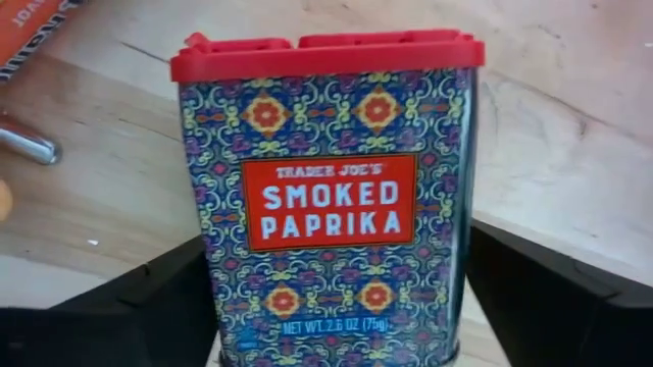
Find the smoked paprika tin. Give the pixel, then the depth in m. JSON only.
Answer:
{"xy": [325, 194], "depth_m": 0.067}

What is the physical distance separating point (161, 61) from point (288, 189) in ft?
0.237

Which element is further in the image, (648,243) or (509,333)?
(648,243)

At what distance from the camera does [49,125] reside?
0.365 feet

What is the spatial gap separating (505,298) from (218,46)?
0.089m

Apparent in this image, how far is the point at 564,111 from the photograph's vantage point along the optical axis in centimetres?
11.3

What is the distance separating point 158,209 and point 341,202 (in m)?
0.082

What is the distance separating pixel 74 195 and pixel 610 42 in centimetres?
19.0

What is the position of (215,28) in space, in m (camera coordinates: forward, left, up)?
(0.104, 0.034, 0.048)

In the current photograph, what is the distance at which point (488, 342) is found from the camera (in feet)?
0.454

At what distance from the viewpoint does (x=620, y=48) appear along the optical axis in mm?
108

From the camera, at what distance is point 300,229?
6.9 cm

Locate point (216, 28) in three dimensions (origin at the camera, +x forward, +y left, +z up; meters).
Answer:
(0.104, 0.034, 0.048)

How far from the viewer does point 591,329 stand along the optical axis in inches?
2.39

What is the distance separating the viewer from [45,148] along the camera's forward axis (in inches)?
4.43

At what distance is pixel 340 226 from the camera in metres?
0.070

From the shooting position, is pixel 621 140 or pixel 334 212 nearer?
pixel 334 212
